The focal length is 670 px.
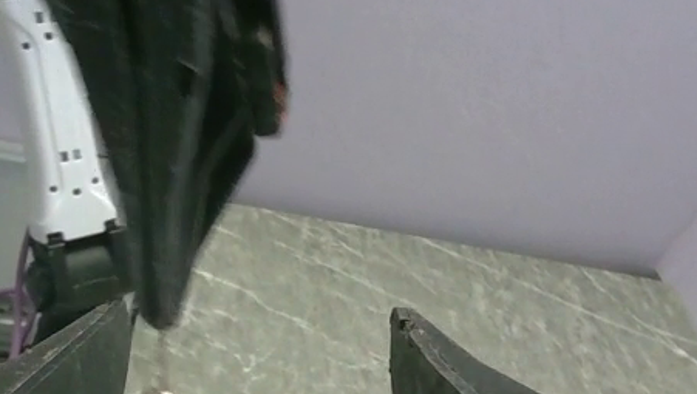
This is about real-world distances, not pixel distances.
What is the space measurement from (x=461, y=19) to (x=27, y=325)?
55.3 cm

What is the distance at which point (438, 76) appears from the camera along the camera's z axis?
809mm

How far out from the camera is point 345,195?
2.969 ft

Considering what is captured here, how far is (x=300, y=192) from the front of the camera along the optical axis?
2.946 ft

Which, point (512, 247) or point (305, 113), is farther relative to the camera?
point (512, 247)

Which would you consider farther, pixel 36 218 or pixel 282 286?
pixel 282 286

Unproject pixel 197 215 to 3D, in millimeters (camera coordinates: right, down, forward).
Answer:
(-53, 6, 228)

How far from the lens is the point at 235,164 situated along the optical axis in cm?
25.5

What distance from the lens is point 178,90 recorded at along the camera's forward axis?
0.198 m

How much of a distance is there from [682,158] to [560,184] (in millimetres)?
151

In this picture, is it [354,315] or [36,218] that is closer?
[36,218]

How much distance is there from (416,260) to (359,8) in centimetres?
31.8

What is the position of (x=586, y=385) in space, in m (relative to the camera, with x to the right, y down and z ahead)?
(0.267, 0.214, 0.776)

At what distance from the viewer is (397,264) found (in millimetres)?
849

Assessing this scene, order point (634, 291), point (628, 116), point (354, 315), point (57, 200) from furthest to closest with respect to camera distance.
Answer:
point (634, 291), point (628, 116), point (354, 315), point (57, 200)

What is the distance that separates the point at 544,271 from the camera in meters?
0.921

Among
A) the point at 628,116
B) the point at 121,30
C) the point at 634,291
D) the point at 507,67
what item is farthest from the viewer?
the point at 634,291

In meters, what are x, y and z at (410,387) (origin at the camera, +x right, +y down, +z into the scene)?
(0.011, 0.036, 0.126)

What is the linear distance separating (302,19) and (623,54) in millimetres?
369

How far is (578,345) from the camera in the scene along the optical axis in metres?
0.824

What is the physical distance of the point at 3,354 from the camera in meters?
0.583

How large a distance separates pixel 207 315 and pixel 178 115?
53.0 centimetres

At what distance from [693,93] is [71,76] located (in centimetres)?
70.7
